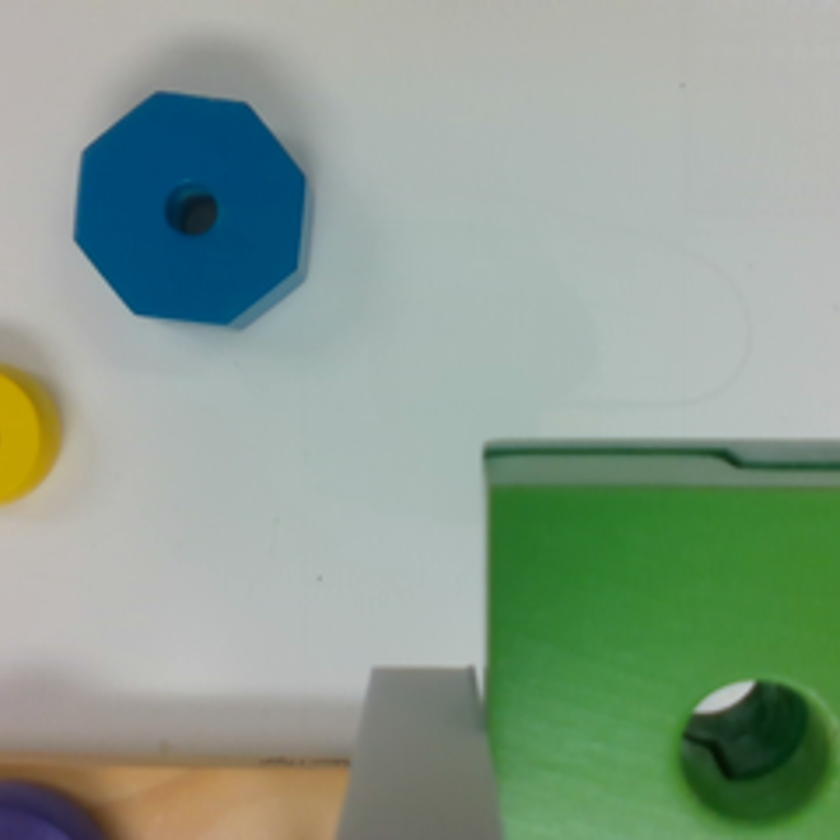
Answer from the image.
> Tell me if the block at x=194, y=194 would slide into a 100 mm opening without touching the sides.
yep
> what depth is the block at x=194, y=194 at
It's roughly 348 mm from the lens.
